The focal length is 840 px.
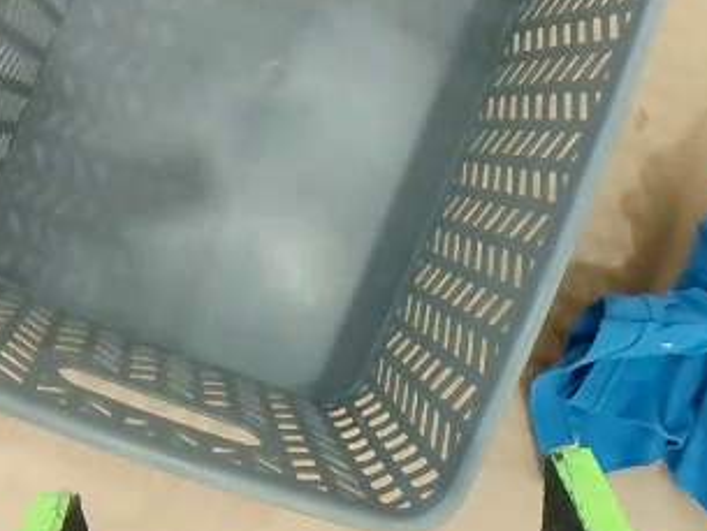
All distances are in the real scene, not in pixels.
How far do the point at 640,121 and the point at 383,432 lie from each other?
222mm

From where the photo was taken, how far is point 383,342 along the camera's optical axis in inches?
16.24

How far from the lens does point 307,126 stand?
392mm

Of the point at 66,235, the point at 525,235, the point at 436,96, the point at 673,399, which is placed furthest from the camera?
the point at 673,399

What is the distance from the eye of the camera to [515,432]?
449mm

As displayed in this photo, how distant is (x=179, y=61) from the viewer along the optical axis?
1.223 feet

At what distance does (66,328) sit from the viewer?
353 millimetres

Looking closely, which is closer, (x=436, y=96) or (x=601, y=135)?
(x=601, y=135)

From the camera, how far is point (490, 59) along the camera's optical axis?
0.41 meters

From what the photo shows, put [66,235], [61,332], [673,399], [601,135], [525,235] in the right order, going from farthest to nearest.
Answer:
[673,399] → [66,235] → [61,332] → [525,235] → [601,135]

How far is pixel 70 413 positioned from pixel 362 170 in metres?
0.19

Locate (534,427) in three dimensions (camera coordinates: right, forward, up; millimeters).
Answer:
(100, 450, -90)

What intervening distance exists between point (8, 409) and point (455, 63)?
0.868 feet

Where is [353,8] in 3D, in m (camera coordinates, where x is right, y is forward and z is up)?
(0.000, 0.387, 0.123)

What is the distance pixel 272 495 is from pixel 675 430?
266mm

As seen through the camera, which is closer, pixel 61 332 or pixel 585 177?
pixel 585 177

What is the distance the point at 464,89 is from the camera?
16.02 inches

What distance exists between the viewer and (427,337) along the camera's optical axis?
367 millimetres

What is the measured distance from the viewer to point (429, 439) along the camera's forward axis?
1.081ft

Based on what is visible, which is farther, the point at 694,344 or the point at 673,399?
the point at 673,399

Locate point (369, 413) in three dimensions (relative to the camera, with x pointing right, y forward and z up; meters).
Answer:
(0.008, 0.388, -0.069)

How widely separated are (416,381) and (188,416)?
0.10 meters

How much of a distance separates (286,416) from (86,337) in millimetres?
96
